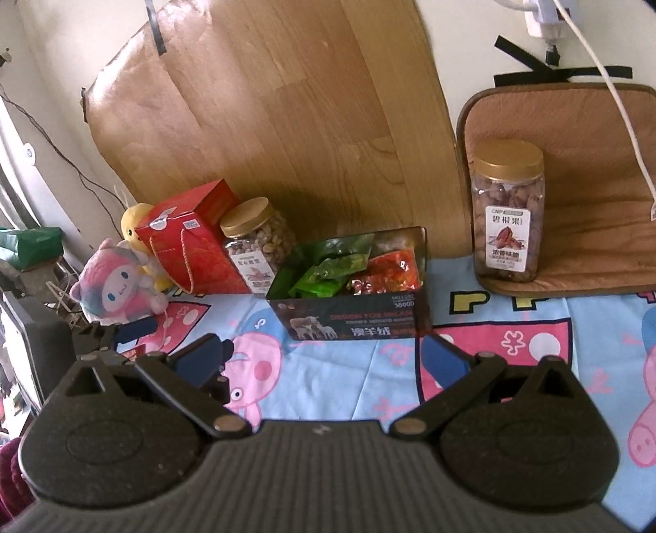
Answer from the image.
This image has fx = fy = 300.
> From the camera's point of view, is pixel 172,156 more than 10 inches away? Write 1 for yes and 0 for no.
1
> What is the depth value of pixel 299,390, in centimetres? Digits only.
35.8
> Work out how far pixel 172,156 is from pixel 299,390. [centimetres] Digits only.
50.5
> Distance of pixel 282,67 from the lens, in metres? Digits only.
0.366
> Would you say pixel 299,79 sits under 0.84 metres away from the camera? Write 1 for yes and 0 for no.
1
